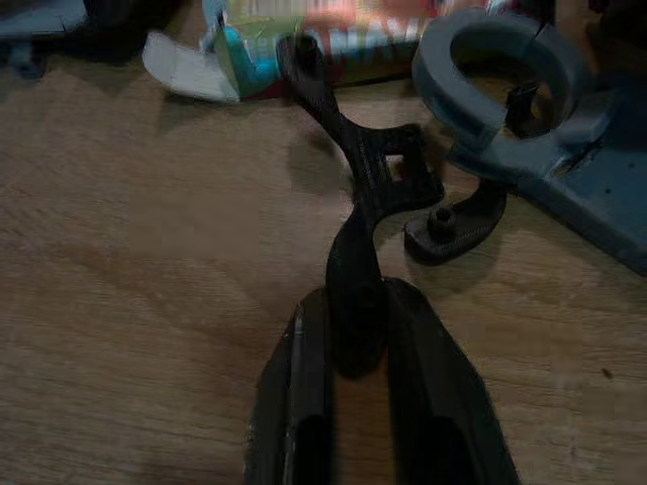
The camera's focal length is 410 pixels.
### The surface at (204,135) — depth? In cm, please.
15 cm.

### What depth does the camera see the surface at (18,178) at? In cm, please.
14 cm.

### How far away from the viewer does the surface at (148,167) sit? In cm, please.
14 cm.

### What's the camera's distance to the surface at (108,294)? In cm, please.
12 cm.

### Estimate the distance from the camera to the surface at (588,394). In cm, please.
10 cm.

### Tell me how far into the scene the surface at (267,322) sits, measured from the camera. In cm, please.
11 cm.

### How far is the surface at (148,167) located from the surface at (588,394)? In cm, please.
15 cm.

